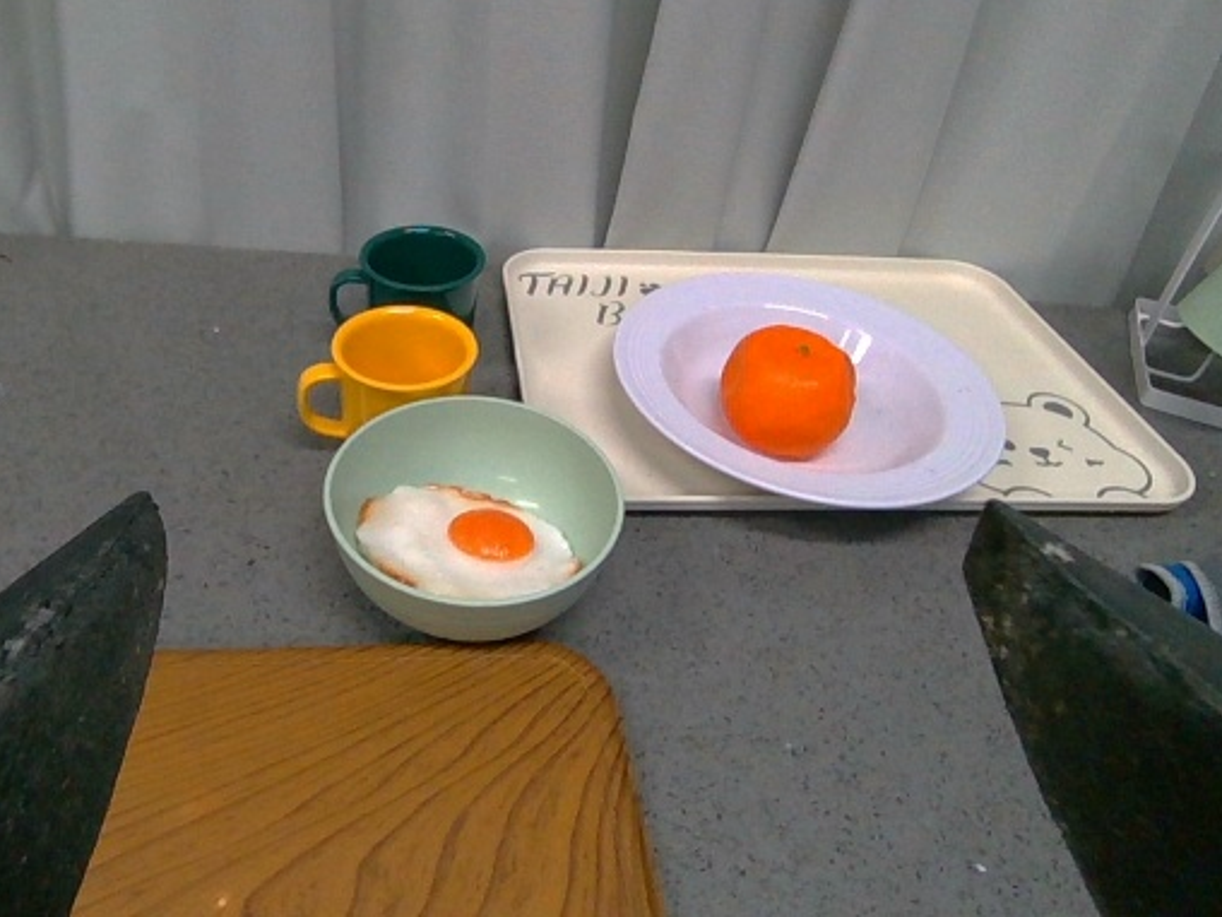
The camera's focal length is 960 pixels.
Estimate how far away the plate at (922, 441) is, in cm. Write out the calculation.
True size ≈ 22.5 cm
Opposite edges: (615, 335), (1002, 445)
Size in pixels = sqrt((1002 - 615)^2 + (445 - 335)^2) = 402 px
Distance = focal length * true size / size in pixels = 960 * 22.5 / 402 = 53.7 cm
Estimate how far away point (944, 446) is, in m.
0.543
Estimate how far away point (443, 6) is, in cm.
62.3
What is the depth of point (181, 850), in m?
0.328
